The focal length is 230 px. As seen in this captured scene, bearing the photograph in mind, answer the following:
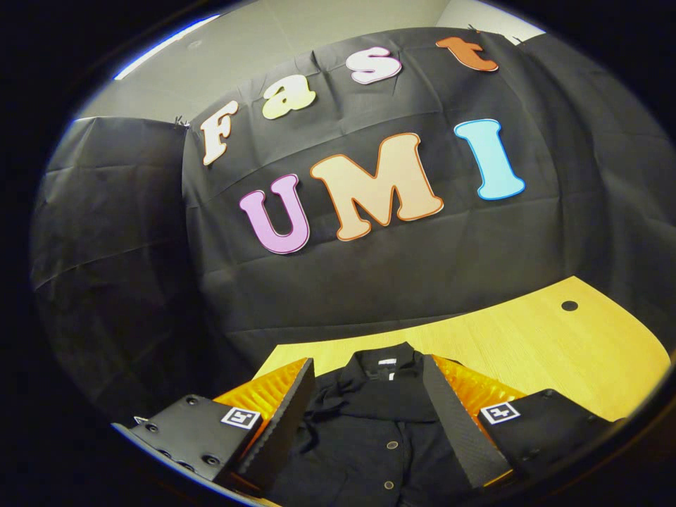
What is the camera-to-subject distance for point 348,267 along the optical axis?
0.762 m

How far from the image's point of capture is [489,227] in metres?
0.580

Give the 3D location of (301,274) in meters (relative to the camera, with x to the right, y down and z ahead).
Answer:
(-0.130, 0.081, 0.821)

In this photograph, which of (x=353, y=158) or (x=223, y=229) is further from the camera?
(x=223, y=229)

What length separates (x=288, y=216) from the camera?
78.0cm

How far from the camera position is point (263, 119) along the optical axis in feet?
2.367

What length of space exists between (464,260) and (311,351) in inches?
22.59

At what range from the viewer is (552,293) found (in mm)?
468

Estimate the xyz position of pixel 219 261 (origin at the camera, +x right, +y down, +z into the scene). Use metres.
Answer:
(-0.507, 0.026, 0.897)

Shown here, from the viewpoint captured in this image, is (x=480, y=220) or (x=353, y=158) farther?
(x=353, y=158)

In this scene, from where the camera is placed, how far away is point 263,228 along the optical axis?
820 mm

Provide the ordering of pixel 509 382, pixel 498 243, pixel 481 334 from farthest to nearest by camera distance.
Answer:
pixel 498 243, pixel 481 334, pixel 509 382

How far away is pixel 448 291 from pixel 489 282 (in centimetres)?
13.9

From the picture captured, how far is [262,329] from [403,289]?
63.3cm

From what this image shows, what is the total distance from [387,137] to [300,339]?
901 millimetres

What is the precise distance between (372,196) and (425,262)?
0.278 metres

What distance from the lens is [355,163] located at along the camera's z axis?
0.668 meters

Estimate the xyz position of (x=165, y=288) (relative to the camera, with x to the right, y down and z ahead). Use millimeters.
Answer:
(-699, 131, 724)

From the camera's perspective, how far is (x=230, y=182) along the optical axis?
82.2cm

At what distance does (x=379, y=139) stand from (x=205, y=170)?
746mm

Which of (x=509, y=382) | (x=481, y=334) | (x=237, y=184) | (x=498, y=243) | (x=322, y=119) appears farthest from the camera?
(x=237, y=184)

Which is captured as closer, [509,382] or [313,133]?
[509,382]

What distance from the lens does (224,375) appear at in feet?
2.746
